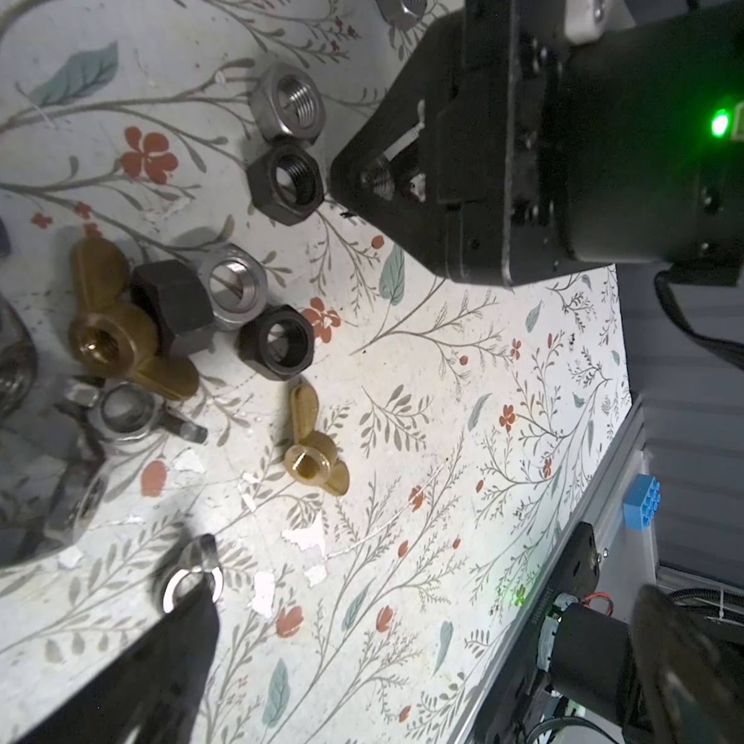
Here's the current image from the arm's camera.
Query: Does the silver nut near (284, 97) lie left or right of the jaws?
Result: Confirmed: left.
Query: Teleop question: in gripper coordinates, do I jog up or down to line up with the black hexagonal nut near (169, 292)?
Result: Go up.
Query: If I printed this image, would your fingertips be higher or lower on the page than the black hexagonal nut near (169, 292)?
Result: In the image, the fingertips appear lower than the black hexagonal nut near (169, 292).
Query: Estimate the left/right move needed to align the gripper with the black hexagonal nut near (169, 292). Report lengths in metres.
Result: Around 0.068 m left.
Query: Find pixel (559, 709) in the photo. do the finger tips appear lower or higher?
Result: The finger tips are higher in the photo.
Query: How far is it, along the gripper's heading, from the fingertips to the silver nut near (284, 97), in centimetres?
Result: Around 11.8 cm forward.
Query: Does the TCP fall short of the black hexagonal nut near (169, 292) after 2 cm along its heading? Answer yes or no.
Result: Yes
